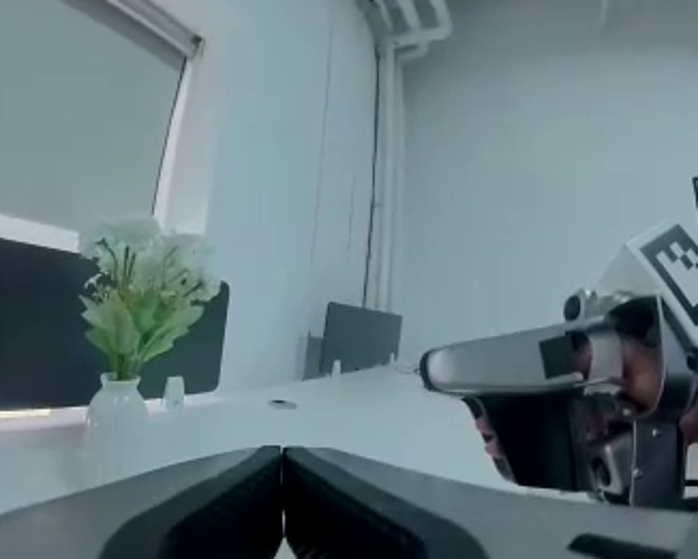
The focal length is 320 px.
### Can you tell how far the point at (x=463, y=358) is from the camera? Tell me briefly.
About 16.9 centimeters.

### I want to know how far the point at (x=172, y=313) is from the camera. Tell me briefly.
It's 28.2 centimeters away.

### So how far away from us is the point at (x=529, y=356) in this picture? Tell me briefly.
About 15.6 centimeters from the camera.

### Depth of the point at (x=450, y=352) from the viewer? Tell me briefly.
Maybe 17.3 centimeters.

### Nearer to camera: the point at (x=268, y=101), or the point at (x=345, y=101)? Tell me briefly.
Pretty sure it's the point at (x=268, y=101).

